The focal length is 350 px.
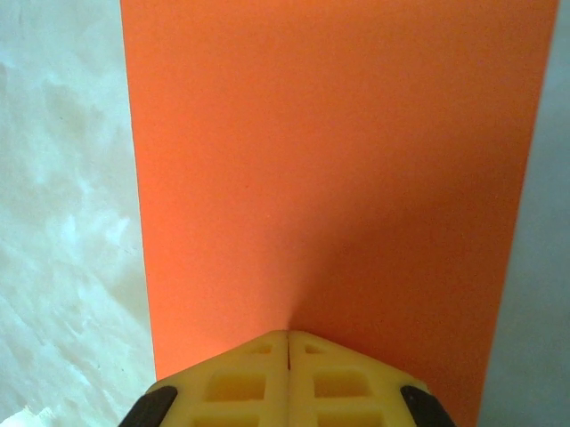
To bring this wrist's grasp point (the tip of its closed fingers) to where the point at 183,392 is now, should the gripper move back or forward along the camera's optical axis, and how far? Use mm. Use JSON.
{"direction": "back", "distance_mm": 31}

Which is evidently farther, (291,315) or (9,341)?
(9,341)

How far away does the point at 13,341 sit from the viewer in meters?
0.182

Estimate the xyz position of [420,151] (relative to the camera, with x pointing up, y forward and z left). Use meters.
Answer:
(0.013, 0.067, -0.026)

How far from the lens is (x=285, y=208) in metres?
0.085

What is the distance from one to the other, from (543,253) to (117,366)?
14.7 cm

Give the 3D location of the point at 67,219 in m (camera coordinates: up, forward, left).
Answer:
(-0.001, 0.132, 0.083)

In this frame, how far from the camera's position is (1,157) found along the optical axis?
14.5 centimetres

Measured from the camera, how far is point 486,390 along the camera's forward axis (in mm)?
72

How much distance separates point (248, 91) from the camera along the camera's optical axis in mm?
83

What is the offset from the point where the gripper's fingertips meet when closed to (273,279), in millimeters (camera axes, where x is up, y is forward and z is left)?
(19, -2, 4)

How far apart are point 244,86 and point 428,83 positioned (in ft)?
0.135

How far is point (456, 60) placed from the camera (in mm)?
61

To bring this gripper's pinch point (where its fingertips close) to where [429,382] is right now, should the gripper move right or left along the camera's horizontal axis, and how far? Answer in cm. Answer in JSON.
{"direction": "right", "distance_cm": 3.1}

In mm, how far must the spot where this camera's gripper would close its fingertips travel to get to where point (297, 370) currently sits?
24

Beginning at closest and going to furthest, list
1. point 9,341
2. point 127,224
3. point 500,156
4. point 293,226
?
point 500,156
point 293,226
point 127,224
point 9,341

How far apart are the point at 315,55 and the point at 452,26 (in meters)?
0.026

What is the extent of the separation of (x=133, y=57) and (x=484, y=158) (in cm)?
9.3

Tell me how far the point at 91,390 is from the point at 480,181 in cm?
17.3

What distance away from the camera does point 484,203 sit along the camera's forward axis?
6.4 centimetres

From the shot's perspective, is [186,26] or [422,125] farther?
[186,26]

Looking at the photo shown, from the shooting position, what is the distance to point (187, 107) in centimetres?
9.2

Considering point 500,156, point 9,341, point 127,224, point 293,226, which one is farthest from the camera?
point 9,341

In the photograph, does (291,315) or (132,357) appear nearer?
(291,315)

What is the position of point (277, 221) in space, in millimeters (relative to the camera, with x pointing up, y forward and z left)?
(-1, 87, 2)

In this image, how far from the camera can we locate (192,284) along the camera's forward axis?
0.106 metres
